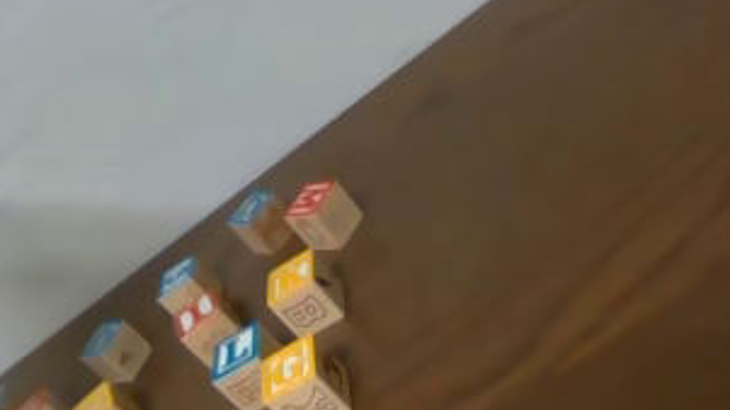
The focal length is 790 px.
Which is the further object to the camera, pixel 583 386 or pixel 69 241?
pixel 69 241

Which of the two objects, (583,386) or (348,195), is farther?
(348,195)

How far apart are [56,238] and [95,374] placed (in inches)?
5.20

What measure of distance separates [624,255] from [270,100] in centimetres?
33.1

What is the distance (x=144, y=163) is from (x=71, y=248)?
96 mm

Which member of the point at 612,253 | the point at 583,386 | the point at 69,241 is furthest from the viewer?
the point at 69,241

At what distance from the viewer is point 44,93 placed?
0.56m

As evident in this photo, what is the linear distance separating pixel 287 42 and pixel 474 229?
243 mm

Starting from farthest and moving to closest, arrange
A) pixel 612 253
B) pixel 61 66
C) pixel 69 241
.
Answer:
pixel 69 241 → pixel 61 66 → pixel 612 253

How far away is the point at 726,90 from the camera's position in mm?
377

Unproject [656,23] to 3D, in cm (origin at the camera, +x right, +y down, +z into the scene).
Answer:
(15.5, -9.7, 45.1)

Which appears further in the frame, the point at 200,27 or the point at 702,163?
the point at 200,27

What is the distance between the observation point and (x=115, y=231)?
0.61 metres

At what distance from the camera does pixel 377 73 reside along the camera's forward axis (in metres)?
0.61

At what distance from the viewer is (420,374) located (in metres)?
0.35

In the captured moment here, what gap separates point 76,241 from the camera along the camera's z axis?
0.61m

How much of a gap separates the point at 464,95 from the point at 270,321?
19.1cm

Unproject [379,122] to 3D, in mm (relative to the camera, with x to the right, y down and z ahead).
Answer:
(8, -57, 563)

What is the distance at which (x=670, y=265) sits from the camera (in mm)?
320

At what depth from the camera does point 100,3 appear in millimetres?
539

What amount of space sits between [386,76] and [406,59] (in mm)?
19

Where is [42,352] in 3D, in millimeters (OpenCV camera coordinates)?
(-267, 122, 618)

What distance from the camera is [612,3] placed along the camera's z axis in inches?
19.46
